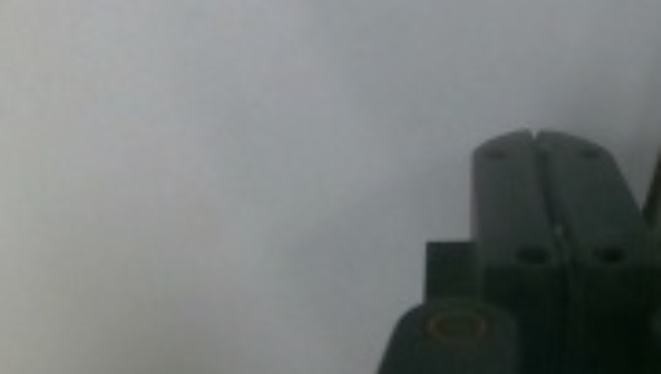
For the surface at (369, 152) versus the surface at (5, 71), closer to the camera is the surface at (369, 152).
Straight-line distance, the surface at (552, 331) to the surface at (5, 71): 11.8 centimeters.
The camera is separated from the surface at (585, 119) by 10.6 centimeters.
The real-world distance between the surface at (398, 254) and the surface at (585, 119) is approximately 3.4 centimeters.
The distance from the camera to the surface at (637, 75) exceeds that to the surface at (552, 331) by 3.5 centimeters.
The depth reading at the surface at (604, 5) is 10.5 centimeters.
